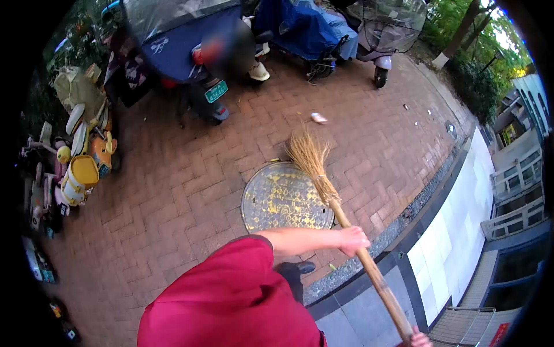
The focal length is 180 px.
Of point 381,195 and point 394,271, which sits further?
point 381,195

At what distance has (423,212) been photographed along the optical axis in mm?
1469

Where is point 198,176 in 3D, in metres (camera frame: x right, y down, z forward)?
(-0.677, 0.022, 1.258)

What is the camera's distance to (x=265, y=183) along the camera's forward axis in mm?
1325

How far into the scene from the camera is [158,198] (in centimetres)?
110.9

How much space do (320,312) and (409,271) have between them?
882 millimetres

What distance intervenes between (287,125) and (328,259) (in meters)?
1.158

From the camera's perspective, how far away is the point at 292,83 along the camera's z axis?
5.847 feet

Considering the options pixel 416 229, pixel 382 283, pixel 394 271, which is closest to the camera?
pixel 382 283

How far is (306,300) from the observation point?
3.488ft

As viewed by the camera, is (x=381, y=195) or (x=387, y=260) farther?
(x=381, y=195)

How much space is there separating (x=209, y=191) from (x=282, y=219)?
57.2cm

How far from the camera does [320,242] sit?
1.333ft

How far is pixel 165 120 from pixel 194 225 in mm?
975

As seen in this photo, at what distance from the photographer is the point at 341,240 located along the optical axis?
43.5 centimetres

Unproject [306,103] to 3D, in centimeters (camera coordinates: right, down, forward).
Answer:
(20.9, -68.4, 164.9)

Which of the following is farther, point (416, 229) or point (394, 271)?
point (416, 229)

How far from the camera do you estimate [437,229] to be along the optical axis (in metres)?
1.343

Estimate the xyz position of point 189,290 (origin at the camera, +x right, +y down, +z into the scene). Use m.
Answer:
(-0.090, 0.108, 0.120)

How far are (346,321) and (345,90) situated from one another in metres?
2.272

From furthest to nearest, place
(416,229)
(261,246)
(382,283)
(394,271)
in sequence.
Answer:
1. (416,229)
2. (394,271)
3. (382,283)
4. (261,246)

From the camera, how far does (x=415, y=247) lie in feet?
3.959

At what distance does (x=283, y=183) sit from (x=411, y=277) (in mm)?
1498
